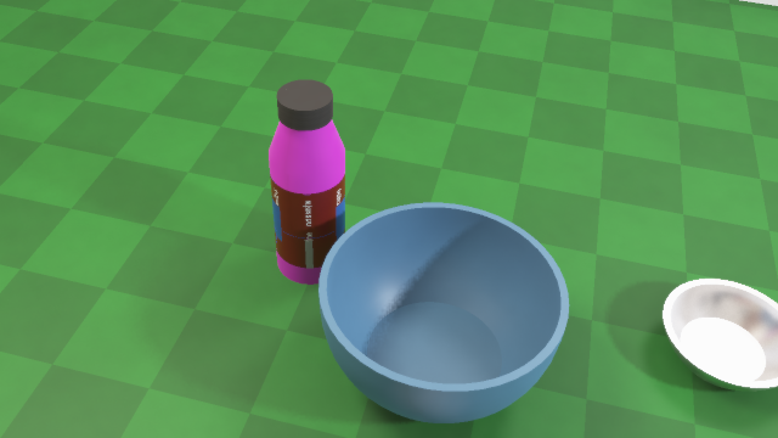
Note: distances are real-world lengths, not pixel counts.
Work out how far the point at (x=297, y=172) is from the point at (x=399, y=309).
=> 10.7 centimeters.
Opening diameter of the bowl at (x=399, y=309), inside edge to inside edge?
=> 12.2 centimeters.
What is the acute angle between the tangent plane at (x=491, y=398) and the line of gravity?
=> 4 deg.
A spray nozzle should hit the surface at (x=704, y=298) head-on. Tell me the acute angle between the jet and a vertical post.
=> 58 deg.
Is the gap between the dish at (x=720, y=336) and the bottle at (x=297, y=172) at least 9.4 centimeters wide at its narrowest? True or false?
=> True.
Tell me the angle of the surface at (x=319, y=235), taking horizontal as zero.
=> 90 deg.
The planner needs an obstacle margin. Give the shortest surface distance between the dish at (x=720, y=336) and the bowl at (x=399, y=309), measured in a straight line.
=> 7.3 centimeters.
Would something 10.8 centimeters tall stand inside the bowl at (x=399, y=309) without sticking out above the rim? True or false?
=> False.
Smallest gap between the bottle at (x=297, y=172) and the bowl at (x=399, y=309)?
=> 2.2 centimeters.
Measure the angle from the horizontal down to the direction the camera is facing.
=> 43 deg.
